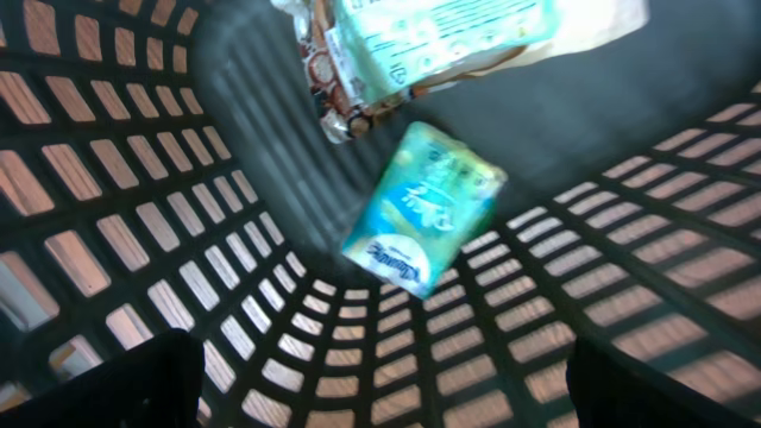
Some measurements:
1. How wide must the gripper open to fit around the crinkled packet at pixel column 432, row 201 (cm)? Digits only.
5.0
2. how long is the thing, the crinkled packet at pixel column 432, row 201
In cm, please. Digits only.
7.6
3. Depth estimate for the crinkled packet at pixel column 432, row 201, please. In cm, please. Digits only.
18.3
